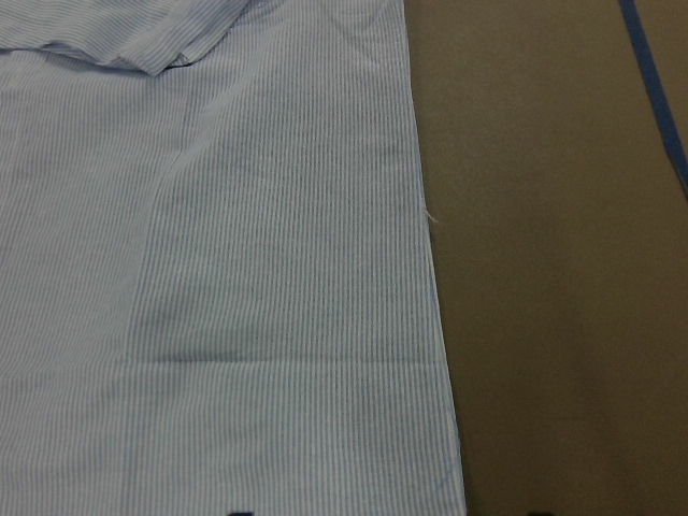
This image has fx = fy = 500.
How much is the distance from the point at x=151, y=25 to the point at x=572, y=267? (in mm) approximately 308 millimetres
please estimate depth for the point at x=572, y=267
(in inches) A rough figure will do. approximately 10 inches
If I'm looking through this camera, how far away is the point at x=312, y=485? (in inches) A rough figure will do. approximately 9 inches
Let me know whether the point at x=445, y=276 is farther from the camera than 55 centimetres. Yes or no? no
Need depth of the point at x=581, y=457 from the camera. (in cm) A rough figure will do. approximately 22 centimetres
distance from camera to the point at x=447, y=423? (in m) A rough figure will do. approximately 0.23 metres
